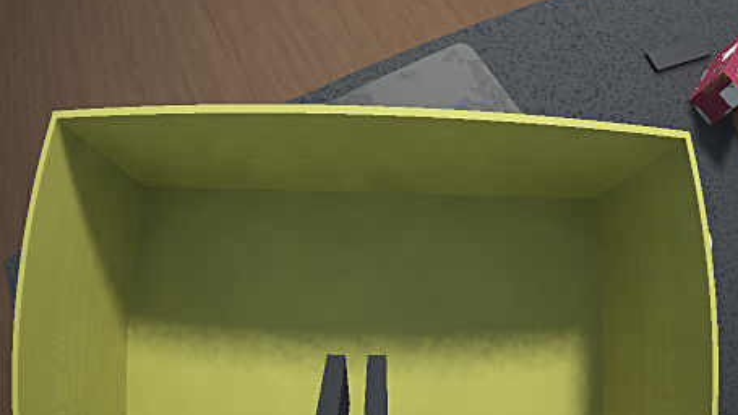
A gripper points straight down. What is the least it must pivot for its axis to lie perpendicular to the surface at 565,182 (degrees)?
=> 90
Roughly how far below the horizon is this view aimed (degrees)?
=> 75
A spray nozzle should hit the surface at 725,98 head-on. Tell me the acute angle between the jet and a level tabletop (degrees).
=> 0
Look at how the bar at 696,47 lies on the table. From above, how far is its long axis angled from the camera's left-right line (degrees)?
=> 21
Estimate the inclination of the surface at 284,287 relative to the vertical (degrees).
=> 90
